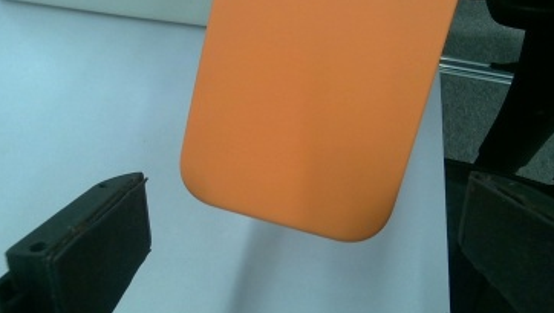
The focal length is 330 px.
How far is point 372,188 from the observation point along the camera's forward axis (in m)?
0.11

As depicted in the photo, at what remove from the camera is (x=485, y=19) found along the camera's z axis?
1.32 metres

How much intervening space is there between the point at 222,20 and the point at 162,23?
21.3 centimetres

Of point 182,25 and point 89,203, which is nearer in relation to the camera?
point 89,203

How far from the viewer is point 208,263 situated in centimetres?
18.0

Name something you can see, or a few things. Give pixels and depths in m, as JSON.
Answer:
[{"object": "case", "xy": [319, 103], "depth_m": 0.107}]

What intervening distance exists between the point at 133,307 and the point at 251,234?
0.07m

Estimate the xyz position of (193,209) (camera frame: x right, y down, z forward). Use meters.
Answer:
(-0.050, 0.032, 0.197)

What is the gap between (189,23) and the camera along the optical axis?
0.928 ft

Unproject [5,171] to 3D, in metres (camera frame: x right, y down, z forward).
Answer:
(-0.175, 0.010, 0.208)

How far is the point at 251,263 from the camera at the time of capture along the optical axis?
181 mm

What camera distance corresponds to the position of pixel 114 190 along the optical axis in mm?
73

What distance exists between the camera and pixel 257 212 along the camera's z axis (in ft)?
0.38

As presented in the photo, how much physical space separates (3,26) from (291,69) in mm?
312

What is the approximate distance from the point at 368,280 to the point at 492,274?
0.374 feet

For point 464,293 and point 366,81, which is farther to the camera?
point 464,293

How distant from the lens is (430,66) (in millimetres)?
104

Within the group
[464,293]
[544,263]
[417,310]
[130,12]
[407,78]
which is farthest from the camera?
[130,12]
